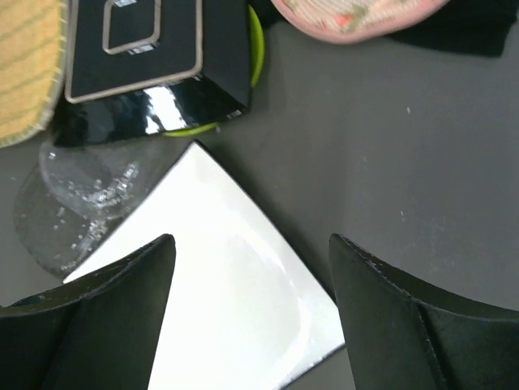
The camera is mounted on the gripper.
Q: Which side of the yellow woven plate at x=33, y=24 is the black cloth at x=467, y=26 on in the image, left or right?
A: Right.
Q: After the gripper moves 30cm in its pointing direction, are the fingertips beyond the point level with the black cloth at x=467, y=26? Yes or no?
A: Yes.
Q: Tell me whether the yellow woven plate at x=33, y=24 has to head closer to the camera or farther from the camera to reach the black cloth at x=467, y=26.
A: Closer.
